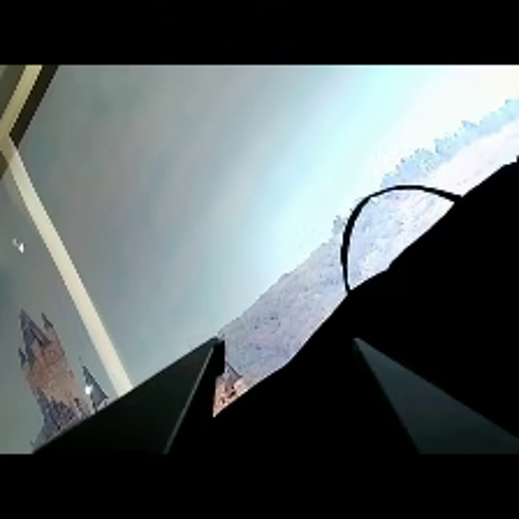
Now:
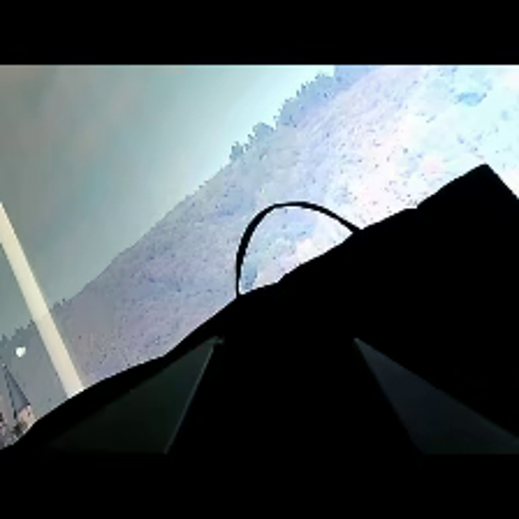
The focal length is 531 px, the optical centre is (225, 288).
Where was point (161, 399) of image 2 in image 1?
on the gripper
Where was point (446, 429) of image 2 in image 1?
on the gripper
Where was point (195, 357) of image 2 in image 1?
on the gripper
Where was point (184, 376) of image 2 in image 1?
on the gripper
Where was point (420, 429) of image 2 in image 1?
on the gripper
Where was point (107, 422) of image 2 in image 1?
on the gripper
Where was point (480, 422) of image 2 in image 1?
on the gripper
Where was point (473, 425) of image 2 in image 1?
on the gripper
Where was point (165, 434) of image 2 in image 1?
on the gripper
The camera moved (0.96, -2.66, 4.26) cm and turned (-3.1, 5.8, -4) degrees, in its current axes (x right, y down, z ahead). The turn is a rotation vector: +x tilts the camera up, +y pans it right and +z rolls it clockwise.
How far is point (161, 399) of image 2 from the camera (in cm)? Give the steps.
In image 1: it moves with the camera, so can't triangulate
Estimated depth ≈ 12.4 cm
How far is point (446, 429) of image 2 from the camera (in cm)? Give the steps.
In image 1: it moves with the camera, so can't triangulate
Estimated depth ≈ 10.9 cm
